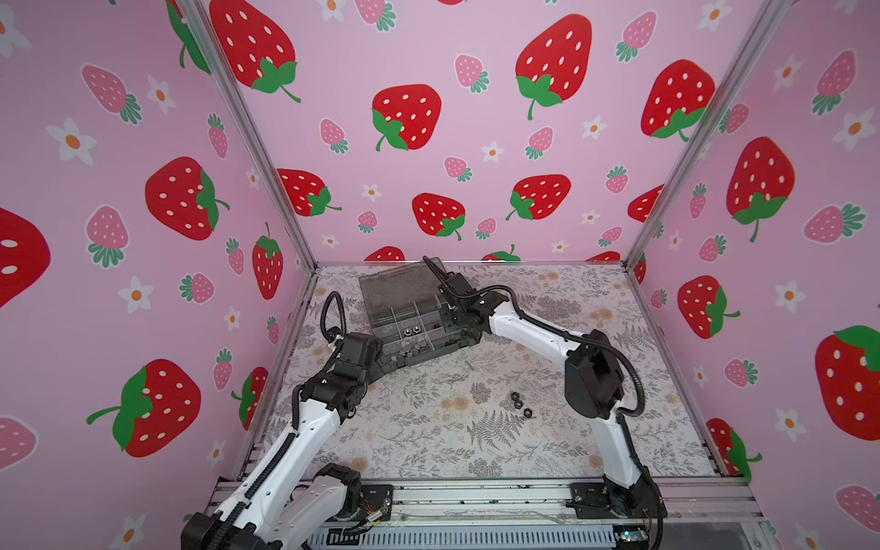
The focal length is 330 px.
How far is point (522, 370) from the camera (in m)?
0.965
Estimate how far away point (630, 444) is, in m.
0.604
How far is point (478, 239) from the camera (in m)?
1.195
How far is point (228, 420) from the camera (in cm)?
84.7
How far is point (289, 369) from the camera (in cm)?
97.8
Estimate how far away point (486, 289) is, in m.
0.728
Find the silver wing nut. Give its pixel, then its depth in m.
(406, 354), 0.982 m
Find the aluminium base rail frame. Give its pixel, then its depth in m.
(419, 514), 0.744 m
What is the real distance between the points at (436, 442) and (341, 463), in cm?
23.5
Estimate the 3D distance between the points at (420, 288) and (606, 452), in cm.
74.7
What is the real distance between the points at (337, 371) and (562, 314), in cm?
74.9
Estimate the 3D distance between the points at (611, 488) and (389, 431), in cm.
51.9
